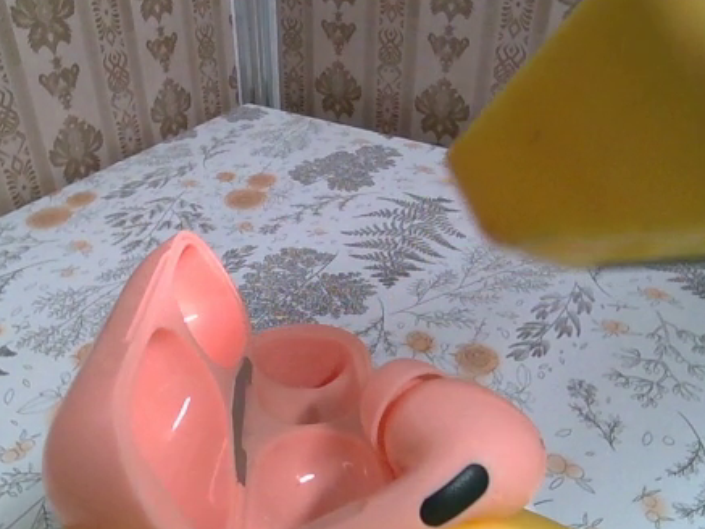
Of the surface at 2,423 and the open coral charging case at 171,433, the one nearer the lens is the open coral charging case at 171,433.
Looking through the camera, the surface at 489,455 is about 8 centimeters away.
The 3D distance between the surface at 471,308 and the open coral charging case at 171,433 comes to 40 centimeters.
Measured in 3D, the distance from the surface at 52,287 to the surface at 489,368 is 33 centimeters.
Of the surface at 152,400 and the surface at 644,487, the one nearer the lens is the surface at 152,400.
